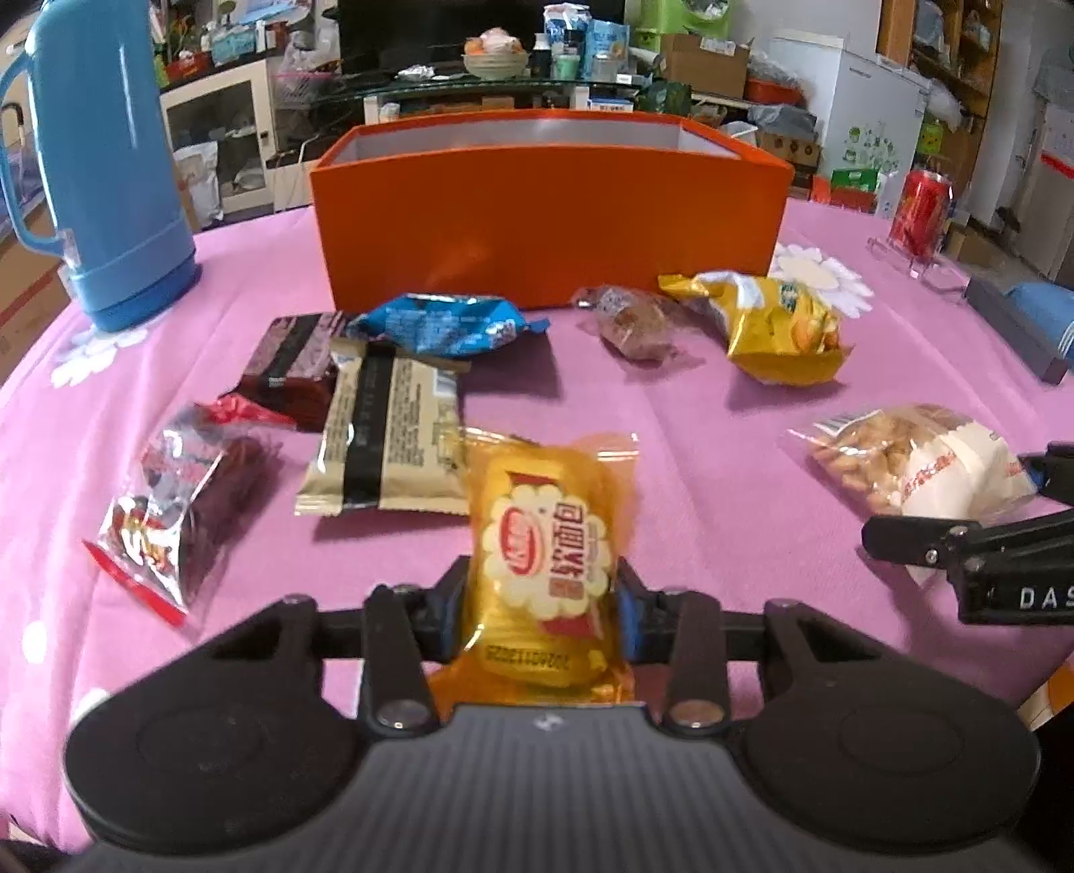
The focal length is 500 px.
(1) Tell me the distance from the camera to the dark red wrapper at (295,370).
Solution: about 21.4cm
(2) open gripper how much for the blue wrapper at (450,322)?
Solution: about 3.0cm
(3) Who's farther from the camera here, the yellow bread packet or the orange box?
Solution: the orange box
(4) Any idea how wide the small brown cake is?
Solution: about 3.6cm
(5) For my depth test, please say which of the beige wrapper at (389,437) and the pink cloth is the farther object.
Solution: the pink cloth
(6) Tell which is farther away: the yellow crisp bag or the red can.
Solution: the red can
